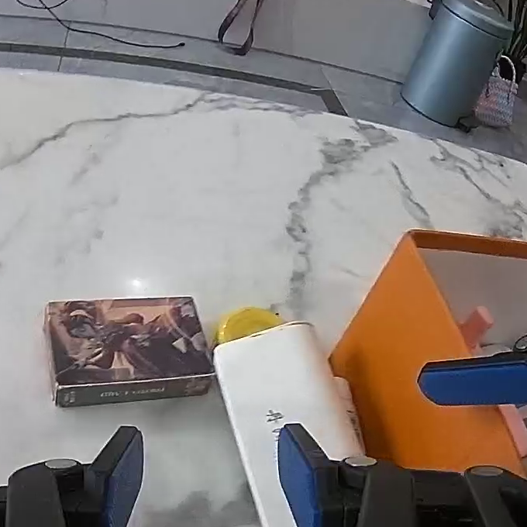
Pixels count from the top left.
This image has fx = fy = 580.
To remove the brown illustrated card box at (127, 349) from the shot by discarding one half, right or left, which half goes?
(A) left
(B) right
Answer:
(A)
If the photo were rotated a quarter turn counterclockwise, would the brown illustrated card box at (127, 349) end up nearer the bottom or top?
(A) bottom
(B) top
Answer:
(A)
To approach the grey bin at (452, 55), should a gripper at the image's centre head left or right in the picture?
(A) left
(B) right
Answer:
(B)
